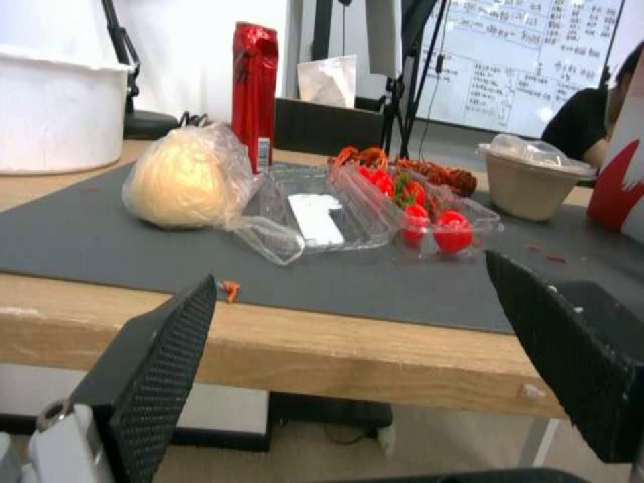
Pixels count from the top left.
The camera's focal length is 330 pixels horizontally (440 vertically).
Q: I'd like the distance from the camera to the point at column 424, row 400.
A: Roughly 17.8 cm
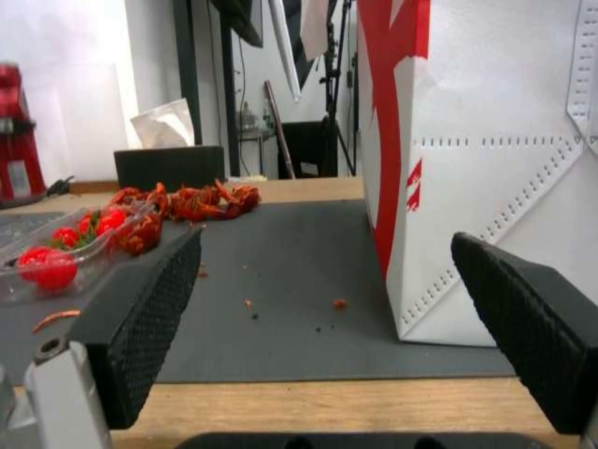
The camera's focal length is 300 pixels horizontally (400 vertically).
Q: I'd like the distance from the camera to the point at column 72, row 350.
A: Roughly 7.0 cm
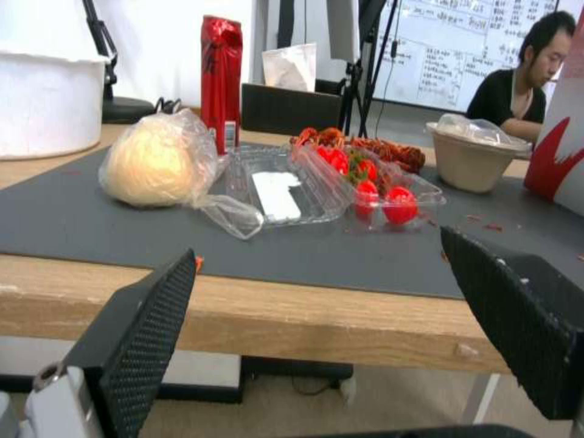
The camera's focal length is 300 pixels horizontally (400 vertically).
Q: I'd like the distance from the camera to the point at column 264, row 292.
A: Roughly 19.1 cm
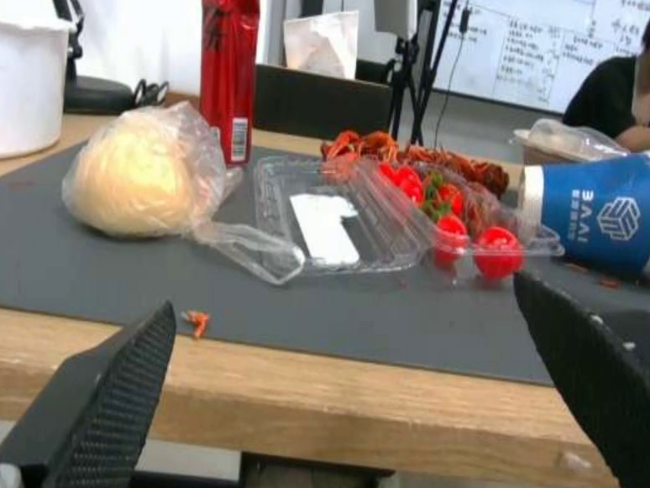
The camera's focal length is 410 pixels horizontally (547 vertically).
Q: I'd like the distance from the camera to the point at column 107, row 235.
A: Roughly 26.1 cm
